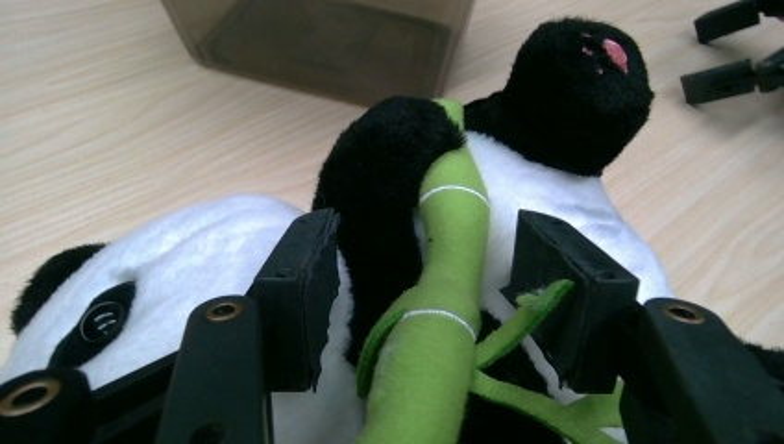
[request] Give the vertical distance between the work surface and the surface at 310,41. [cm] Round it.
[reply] 4 cm
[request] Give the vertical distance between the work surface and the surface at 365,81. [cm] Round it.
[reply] 2 cm
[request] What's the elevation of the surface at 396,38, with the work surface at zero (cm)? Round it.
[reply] 6 cm
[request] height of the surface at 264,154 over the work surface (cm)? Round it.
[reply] 0 cm
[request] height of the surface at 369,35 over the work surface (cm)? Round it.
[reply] 6 cm
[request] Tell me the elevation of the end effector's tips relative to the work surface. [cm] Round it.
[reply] 10 cm
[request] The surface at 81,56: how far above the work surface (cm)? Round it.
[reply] 0 cm
